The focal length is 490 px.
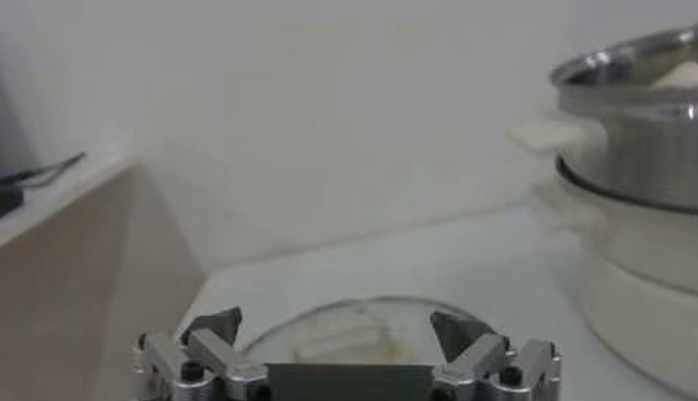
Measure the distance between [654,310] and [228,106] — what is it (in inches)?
21.35

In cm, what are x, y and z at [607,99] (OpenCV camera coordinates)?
(16.1, -6.3, 31.1)

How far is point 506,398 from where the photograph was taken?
5.76 inches

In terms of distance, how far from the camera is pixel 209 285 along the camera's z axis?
68.3 centimetres

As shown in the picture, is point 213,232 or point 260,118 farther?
point 213,232

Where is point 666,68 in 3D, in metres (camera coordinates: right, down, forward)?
(0.278, -0.116, 0.439)

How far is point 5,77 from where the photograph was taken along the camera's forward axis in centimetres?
66.2

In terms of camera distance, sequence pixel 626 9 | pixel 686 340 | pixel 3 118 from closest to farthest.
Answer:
pixel 686 340 < pixel 626 9 < pixel 3 118

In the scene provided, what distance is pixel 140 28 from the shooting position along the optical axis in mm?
638

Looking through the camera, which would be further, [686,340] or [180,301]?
[180,301]

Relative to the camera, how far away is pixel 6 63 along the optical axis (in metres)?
0.656

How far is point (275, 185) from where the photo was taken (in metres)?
0.705

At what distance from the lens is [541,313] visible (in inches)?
18.55

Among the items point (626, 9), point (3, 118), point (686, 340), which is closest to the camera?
point (686, 340)

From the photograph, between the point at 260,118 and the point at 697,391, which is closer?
the point at 697,391

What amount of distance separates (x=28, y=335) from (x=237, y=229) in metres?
0.432

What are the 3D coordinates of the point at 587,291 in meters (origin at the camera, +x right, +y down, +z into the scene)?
(0.198, 0.076, 0.415)

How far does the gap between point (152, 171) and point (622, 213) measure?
0.604 m

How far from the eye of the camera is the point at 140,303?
77.1 cm

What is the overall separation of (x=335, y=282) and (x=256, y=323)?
4.41 inches

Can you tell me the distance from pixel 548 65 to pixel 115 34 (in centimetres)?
58.3

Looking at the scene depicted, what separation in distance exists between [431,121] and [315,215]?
0.214m

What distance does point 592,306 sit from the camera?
0.408 metres
